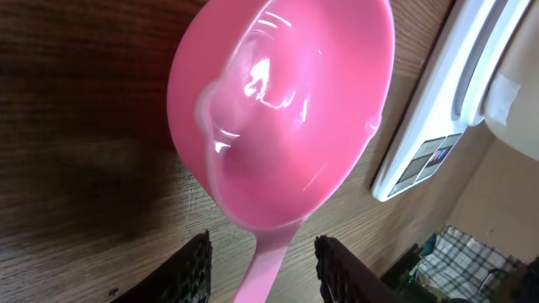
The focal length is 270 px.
**how far left right up down to get on the pink scoop
[centimeters] Leave out the unit. Use signs: + is right and up.**
[+0.6, +5.8]

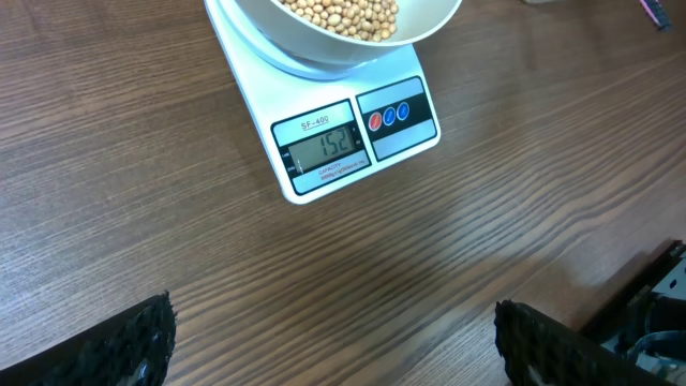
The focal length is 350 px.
**how far left right up down to get on the scale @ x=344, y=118
[centimeters] Leave out the unit. Count right and up as positive.**
[+0.1, +0.7]

